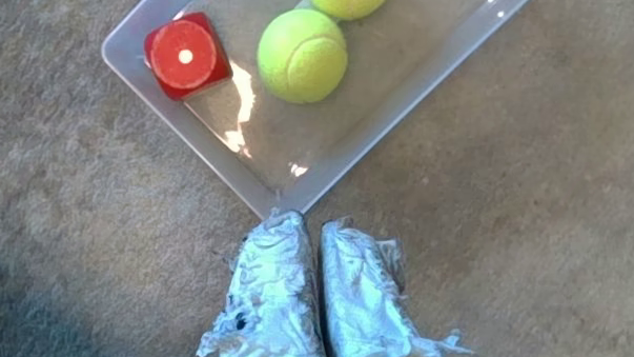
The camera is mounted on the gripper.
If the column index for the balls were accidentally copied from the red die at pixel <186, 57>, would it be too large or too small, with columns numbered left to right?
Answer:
Too small
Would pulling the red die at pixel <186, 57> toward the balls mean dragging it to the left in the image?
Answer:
No
